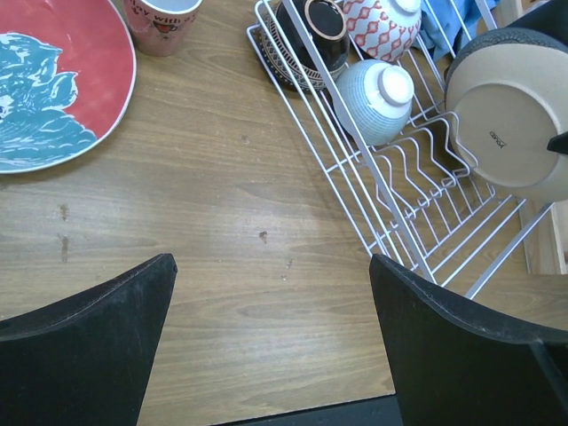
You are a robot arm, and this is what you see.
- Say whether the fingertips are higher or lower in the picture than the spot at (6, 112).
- In the picture, the fingertips appear lower than the spot at (6, 112).
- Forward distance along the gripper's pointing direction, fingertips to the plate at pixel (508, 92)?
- The plate at pixel (508, 92): 10.4 in.
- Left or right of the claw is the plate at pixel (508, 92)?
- I'd say right.
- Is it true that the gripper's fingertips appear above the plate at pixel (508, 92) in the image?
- No.
